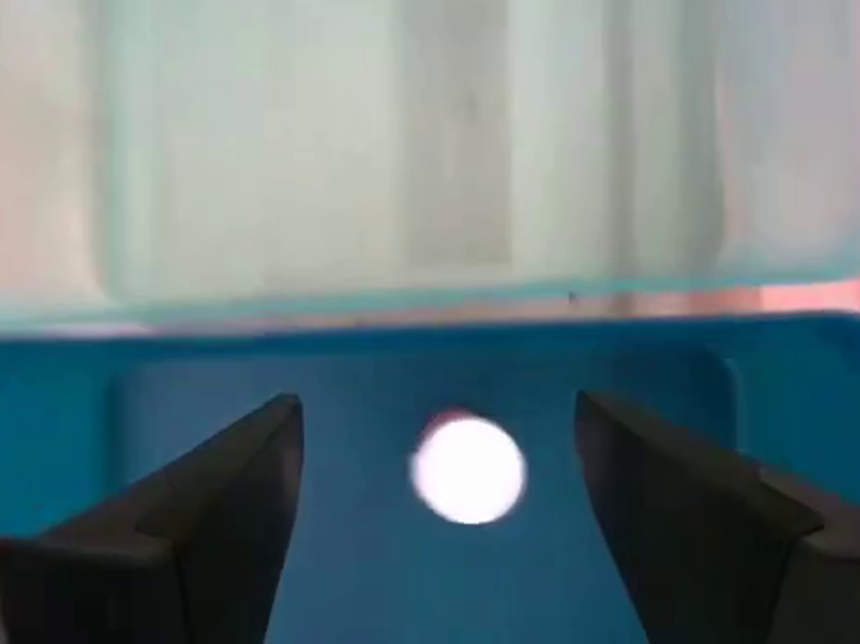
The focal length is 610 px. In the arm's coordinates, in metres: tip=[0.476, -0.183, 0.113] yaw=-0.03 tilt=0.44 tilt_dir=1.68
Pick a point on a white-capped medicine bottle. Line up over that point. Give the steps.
White-capped medicine bottle: at (472, 470)
Where the gripper would land: (429, 391)
Offset right in the image: about 0.011 m
Offset up in the image: about -0.018 m
Image right, in the arm's axes = (cos(yaw), sin(yaw)) = (cos(-0.03), sin(-0.03)) = (1.000, -0.030)
Image up, in the arm's axes = (-sin(yaw), cos(yaw)) = (0.030, 1.000)
Move = offset right * image right + offset up * image up = 0.011 * (1.000, -0.030) + (-0.018) * (0.030, 1.000) = (0.010, -0.018) m
Target = tip + move = (0.476, -0.183) + (0.010, -0.018) = (0.486, -0.201) m
Length of the move = sqrt(0.010^2 + (-0.018)^2) = 0.021 m
Already lined up (within 0.02 m)? 0.021 >= 0.02, so no
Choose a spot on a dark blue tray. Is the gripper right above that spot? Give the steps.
Dark blue tray: at (36, 436)
Where the gripper would land: (429, 391)
Offset right in the image: about -0.123 m
Offset up in the image: about -0.013 m
Image right, in the arm's axes = (cos(yaw), sin(yaw)) = (cos(-0.03), sin(-0.03)) = (1.000, -0.030)
Image up, in the arm's axes = (-sin(yaw), cos(yaw)) = (0.030, 1.000)
Move = offset right * image right + offset up * image up = -0.123 * (1.000, -0.030) + (-0.013) * (0.030, 1.000) = (-0.123, -0.009) m
Target = tip + move = (0.476, -0.183) + (-0.123, -0.009) = (0.353, -0.192) m
Length of the move = sqrt((-0.123)^2 + (-0.009)^2) = 0.123 m
Lined up (within 0.02 m)? 0.123 >= 0.02, so no
